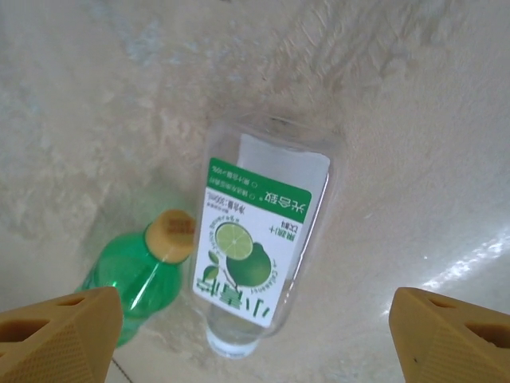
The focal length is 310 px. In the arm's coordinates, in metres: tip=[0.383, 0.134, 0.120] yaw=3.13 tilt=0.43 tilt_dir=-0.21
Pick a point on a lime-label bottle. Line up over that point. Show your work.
Lime-label bottle: pixel (263, 231)
Spot straight below the gripper: (309, 219)
Gap right in the picture ≈ -0.022 m
Gap up in the picture ≈ -0.011 m
Picture right, in the arm's axes = (cos(yaw), sin(yaw)) = (cos(3.13), sin(3.13)) = (-1.000, 0.012)
Picture up, in the arm's axes = (-sin(yaw), cos(yaw)) = (-0.012, -1.000)
Move = gap right · picture right + gap up · picture up = -0.022 · (-1.000, 0.012) + (-0.011) · (-0.012, -1.000) = (0.022, 0.011) m
Goal = tip + move = (0.383, 0.134) + (0.022, 0.011) = (0.405, 0.145) m
Distance to move = √(0.022² + 0.011²) = 0.025 m
Lined up before moving (within 0.02 m)? 0.025 ≥ 0.02, so no
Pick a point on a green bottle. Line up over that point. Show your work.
Green bottle: pixel (128, 282)
Spot straight below the gripper: (309, 219)
Gap right in the picture ≈ -0.108 m
Gap up in the picture ≈ -0.061 m
Picture right, in the arm's axes = (cos(yaw), sin(yaw)) = (cos(3.13), sin(3.13)) = (-1.000, 0.012)
Picture up, in the arm's axes = (-sin(yaw), cos(yaw)) = (-0.012, -1.000)
Move = gap right · picture right + gap up · picture up = -0.108 · (-1.000, 0.012) + (-0.061) · (-0.012, -1.000) = (0.109, 0.060) m
Goal = tip + move = (0.383, 0.134) + (0.109, 0.060) = (0.492, 0.194) m
Distance to move = √(0.109² + 0.060²) = 0.124 m
Lined up before moving (within 0.02 m)? 0.124 ≥ 0.02, so no
